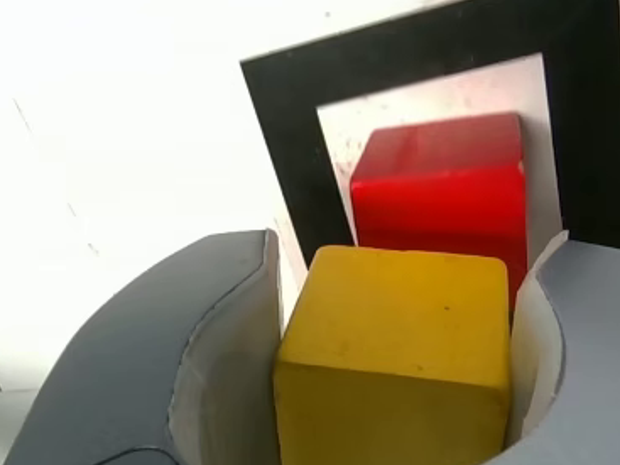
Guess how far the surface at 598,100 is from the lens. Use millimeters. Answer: Roughly 177 mm from the viewpoint.
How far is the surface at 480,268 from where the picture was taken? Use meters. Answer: Looks like 0.126 m.
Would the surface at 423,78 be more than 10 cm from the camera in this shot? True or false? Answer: true
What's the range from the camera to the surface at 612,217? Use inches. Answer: The surface at 612,217 sits about 7.5 in away.
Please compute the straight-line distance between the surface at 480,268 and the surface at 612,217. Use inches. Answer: Roughly 3.3 in.
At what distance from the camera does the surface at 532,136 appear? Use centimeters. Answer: 18.5 cm from the camera.
